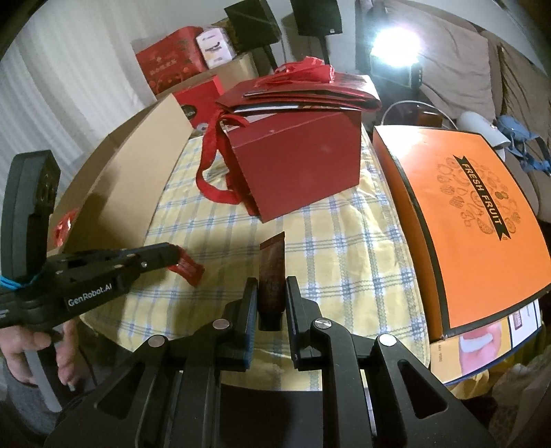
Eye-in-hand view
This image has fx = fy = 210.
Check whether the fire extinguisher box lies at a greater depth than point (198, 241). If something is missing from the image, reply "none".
none

Locate a red snack packet with one point. If something is missing from the image, reply "none".
(188, 271)

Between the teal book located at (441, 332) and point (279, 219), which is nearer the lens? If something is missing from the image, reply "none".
none

From the viewpoint of this shot, is point (310, 379) under 9 cm away?
No

So how far away from us is the red gift box located at (296, 171) in this picture in centimeters? Just the number. If something is missing from the image, reply "none".
18.7

So how far is point (384, 78) from point (368, 289) in centimeters? Just the number.
59.6

